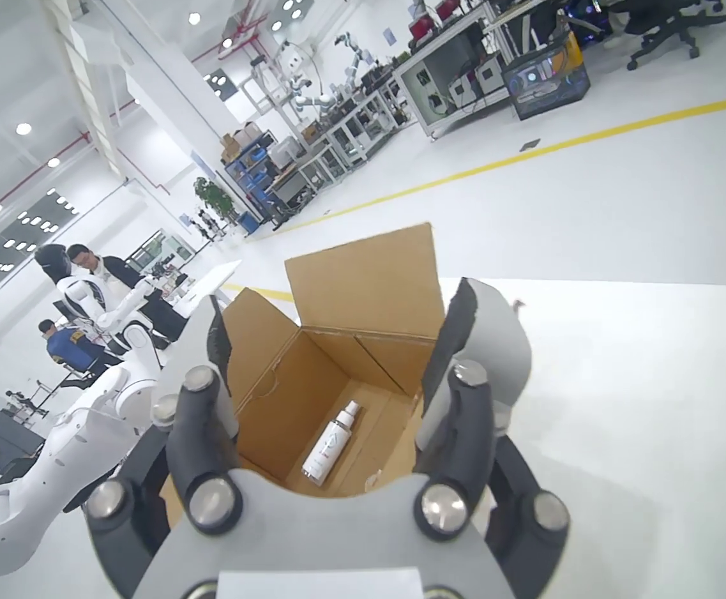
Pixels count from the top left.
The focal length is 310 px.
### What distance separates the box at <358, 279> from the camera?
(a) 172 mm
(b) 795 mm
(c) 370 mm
c

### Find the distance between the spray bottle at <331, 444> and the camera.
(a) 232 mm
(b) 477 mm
b

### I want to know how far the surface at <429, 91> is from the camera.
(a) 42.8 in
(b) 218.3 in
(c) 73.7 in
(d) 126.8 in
d

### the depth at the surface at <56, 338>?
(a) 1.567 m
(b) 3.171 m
b

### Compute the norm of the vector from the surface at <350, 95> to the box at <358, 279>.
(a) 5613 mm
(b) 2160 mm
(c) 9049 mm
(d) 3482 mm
a

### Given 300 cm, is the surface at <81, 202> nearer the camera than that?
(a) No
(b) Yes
a

